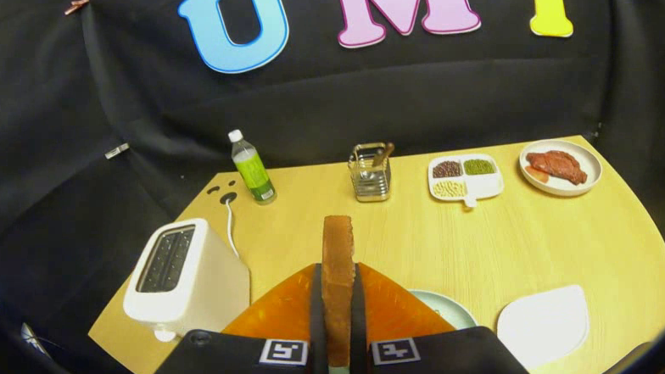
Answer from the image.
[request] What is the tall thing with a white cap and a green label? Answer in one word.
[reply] Bottle
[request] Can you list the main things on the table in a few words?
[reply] Toaster, bottle, wire basket, divided dish, plates, food, white board
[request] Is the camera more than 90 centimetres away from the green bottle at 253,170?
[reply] no
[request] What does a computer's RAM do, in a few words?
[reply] Temporarily holds data in use
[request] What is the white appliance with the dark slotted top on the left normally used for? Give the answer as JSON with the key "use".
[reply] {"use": "toasting bread"}
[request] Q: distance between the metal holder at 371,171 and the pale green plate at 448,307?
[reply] 33.0 centimetres
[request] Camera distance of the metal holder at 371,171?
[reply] 54.9 centimetres
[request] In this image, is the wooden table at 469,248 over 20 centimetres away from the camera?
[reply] yes
